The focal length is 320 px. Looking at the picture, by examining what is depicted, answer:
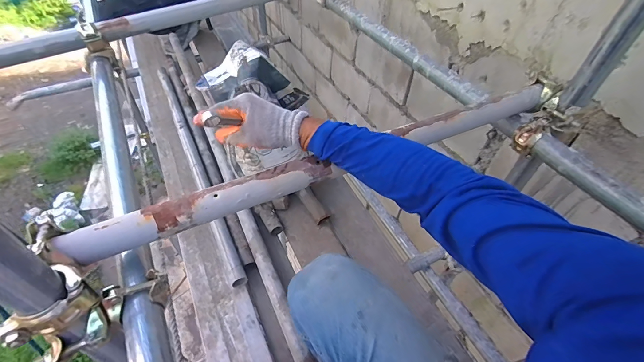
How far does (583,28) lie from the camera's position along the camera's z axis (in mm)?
662

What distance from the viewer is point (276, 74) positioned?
38.35 inches

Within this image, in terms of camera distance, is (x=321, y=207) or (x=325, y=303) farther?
(x=321, y=207)

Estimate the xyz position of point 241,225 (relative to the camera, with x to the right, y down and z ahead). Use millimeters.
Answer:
(-267, 146, 1053)

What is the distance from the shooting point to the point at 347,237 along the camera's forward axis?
1.090 metres

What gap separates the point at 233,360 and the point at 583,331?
2.691ft

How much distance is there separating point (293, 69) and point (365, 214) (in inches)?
61.42

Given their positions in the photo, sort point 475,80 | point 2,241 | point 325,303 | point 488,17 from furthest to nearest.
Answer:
1. point 475,80
2. point 488,17
3. point 325,303
4. point 2,241

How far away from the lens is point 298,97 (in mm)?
1059

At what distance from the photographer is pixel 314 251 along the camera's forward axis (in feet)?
3.323

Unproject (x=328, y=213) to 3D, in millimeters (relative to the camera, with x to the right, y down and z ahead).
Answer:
(25, 117, 1138)

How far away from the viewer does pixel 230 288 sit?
946mm

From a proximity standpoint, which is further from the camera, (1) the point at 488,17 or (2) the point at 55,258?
(1) the point at 488,17

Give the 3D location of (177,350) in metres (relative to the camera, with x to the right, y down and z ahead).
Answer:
(-0.431, 0.506, 0.948)

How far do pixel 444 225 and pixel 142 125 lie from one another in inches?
84.07

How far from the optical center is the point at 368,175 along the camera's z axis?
1.451 feet

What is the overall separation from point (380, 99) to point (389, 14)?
0.358 m

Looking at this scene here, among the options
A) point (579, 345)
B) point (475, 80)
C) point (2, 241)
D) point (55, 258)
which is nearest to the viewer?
point (579, 345)

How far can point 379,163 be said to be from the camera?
0.425 meters

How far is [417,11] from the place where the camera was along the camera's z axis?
1.082 meters

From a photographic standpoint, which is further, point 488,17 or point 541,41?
point 488,17

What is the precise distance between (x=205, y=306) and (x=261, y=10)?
6.006ft

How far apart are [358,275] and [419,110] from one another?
94.2 cm
